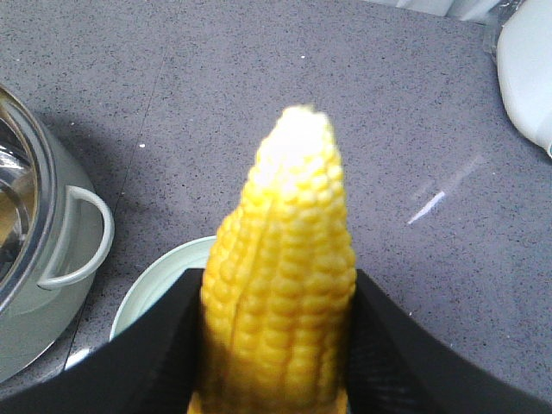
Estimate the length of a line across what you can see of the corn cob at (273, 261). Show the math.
Real size ~ 3.4 cm
Edges: (209, 257), (354, 267)
Size in pixels = sqrt((354 - 209)**2 + (267 - 257)**2) = 145 px
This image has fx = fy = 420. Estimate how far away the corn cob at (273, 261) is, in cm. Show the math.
Depth = focal length * real size / size in pixels = 420 * 3.4 / 145 = 9.8 cm
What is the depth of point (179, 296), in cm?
9.7
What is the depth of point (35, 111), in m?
0.46
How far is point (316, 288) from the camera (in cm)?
9.3
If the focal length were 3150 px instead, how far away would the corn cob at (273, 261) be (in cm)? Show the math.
Depth = focal length * real size / size in pixels = 3150 * 3.4 / 145 = 73.9 cm
